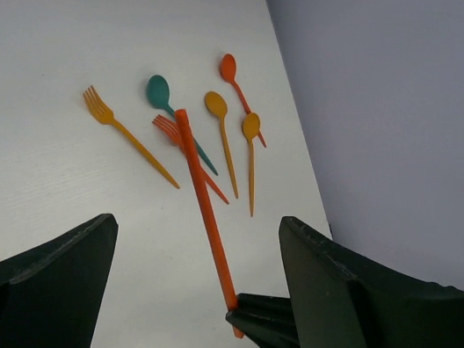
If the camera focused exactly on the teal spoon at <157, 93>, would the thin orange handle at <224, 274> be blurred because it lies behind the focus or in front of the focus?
in front of the focus
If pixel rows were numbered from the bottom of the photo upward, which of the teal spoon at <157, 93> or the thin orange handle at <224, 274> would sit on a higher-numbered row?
the teal spoon
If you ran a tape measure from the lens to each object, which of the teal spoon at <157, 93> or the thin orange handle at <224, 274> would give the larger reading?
the teal spoon
